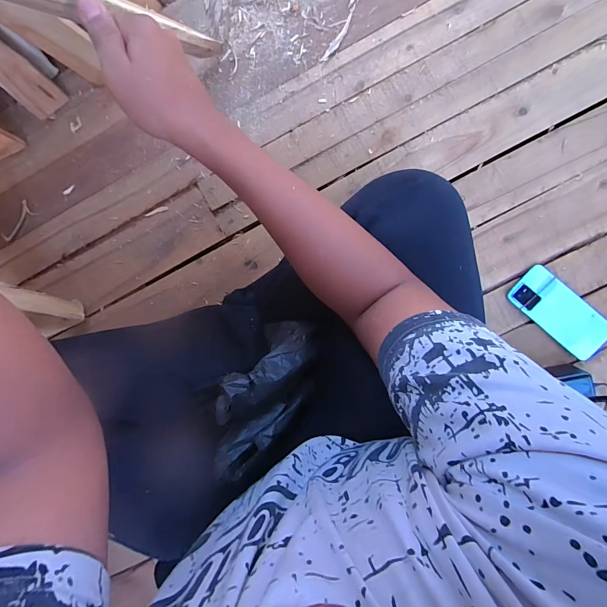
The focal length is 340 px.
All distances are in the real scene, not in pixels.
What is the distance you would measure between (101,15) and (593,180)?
2.263 feet

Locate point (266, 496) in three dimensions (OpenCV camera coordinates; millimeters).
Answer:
(-32, 166, 314)

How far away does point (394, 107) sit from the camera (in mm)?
516

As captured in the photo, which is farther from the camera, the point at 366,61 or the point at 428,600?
the point at 366,61

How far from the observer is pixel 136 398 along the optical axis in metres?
0.665

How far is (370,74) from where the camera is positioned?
0.506 meters

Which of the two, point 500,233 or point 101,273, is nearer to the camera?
point 500,233

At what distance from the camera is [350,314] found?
1.191 feet

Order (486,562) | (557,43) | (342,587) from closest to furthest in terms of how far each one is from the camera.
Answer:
(486,562) < (342,587) < (557,43)

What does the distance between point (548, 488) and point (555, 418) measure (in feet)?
0.130

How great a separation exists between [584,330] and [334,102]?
0.550m

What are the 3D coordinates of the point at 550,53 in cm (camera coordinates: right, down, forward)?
(39.2, -39.9, 48.7)

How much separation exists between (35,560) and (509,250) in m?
0.637

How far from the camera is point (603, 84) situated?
1.631 ft

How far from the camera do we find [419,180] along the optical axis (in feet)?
1.320

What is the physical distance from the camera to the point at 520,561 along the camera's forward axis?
0.163m

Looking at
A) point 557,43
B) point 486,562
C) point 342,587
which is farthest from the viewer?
point 557,43

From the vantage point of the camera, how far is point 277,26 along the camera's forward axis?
509 millimetres

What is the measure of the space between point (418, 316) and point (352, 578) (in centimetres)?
18.3

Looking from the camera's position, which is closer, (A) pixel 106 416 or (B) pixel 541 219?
(B) pixel 541 219

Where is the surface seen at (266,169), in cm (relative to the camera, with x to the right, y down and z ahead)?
(-3.3, -12.5, 30.2)

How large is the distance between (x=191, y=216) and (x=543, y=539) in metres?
0.572

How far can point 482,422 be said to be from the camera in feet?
0.664
